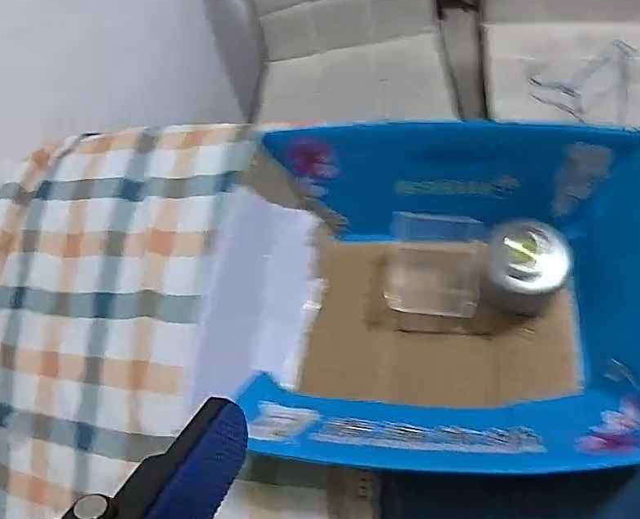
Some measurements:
Q1. Camera distance of the spot at pixel (602, 170) (metres)? Just the number.
A1. 0.346

Q2. depth of the spot at pixel (484, 298)
(Unit: metres) Just the number.
A2. 0.384

Q3. Is the spot at pixel (411, 115) or the spot at pixel (421, 515) the nearer one?
A3. spot at pixel (421, 515)

Q4. What's the depth of the spot at pixel (470, 6) in this frame (metres)? Just the number.
A4. 1.628

Q5. For this image, determine the depth of the spot at pixel (484, 75). (Unit: metres) Just the number.
A5. 0.908

Q6. How far into the scene is the spot at pixel (586, 514), counting from the camera (metres)? Just the number.
A6. 0.305

Q7. How much is the distance from the spot at pixel (602, 170) to the spot at pixel (484, 75) (metres)? Just the number.
A7. 0.644

